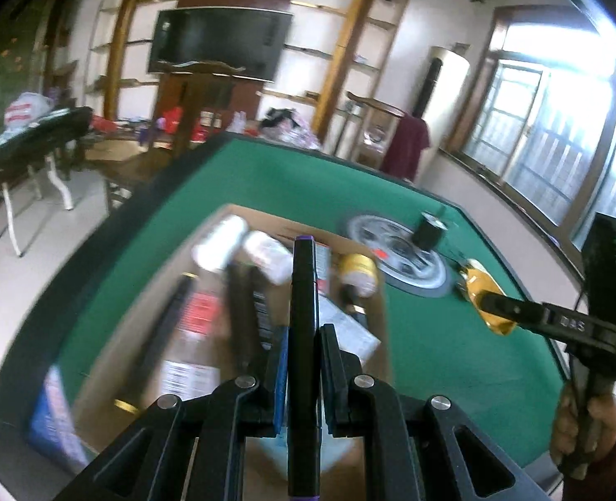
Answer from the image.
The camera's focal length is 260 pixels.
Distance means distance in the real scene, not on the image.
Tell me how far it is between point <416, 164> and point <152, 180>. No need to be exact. Roughly 131 cm
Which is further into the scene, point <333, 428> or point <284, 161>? Point <284, 161>
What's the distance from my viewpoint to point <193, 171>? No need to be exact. Roughly 44 cm
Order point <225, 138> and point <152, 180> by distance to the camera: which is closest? Point <152, 180>
